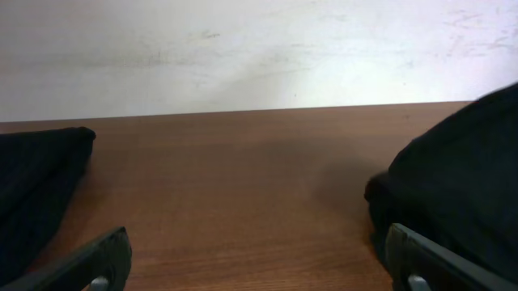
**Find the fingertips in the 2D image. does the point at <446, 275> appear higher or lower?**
Lower.

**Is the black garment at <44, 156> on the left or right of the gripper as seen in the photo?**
Left.

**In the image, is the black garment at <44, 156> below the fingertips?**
No.

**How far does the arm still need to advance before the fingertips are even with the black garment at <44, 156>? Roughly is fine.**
22 centimetres.

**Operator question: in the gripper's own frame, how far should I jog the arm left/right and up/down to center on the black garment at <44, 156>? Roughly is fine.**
Left by 27 centimetres, then down by 8 centimetres.

